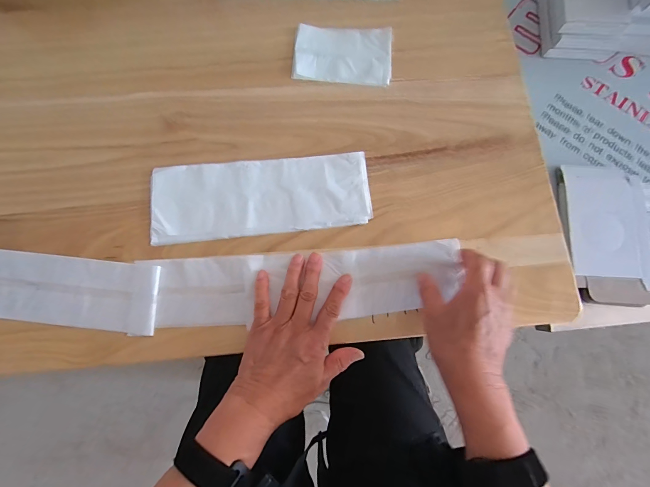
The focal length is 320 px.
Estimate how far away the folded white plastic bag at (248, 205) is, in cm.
37.7
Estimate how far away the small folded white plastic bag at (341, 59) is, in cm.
41.9
